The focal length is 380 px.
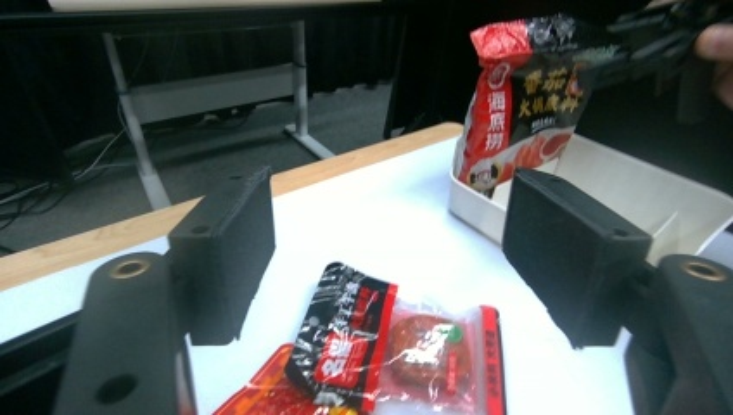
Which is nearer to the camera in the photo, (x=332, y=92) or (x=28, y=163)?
(x=28, y=163)

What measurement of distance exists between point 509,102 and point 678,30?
14.6 cm

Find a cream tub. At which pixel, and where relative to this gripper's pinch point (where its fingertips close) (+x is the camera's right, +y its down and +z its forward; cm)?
(666,185), offset (29.6, -1.8, 26.6)

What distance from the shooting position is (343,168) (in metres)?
0.537

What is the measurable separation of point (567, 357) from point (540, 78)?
261 millimetres

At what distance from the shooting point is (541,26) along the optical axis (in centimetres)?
33.9

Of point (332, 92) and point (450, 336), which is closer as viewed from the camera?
point (450, 336)

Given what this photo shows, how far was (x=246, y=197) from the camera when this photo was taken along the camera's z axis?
89 millimetres

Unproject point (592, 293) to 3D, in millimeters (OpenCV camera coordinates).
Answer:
(46, 17, 75)

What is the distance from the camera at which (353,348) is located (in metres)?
0.282

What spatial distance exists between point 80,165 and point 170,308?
2021mm

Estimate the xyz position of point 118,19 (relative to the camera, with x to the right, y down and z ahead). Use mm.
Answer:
(-572, -435, 858)

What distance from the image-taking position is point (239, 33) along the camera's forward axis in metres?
1.961

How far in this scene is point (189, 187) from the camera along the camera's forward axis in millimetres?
1595

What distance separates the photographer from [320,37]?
2.308m

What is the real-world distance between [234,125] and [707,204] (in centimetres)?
211.1

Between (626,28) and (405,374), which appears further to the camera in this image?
(626,28)

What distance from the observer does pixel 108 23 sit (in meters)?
0.850
